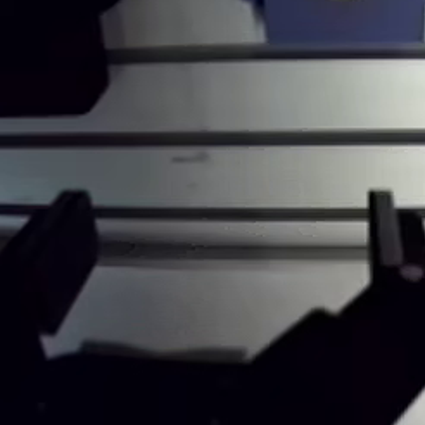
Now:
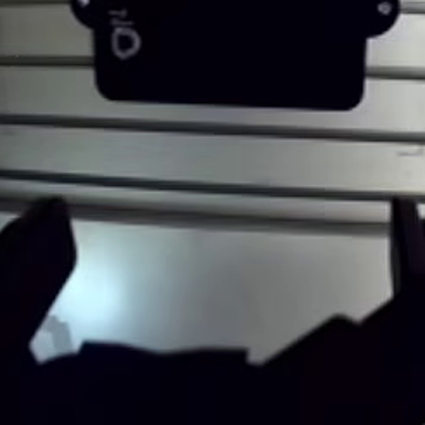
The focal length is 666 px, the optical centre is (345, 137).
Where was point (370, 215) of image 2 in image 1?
[152, 234]
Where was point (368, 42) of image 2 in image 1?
[102, 18]
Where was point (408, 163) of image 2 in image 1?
[189, 170]
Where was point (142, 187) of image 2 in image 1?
out of view
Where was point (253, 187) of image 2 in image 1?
[19, 206]
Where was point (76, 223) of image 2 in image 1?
out of view
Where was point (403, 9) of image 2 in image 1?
out of view
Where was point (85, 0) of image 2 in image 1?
out of view
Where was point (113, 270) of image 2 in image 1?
out of view
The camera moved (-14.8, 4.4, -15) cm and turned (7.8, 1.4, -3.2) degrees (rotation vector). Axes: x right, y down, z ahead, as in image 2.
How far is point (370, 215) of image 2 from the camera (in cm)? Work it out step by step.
In image 1: (152, 234)
Lens distortion: too large to triangulate
Depth ≈ 52.5 cm
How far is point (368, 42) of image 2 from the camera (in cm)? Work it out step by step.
In image 1: (102, 18)
Lens distortion: too large to triangulate
Depth ≈ 48.0 cm
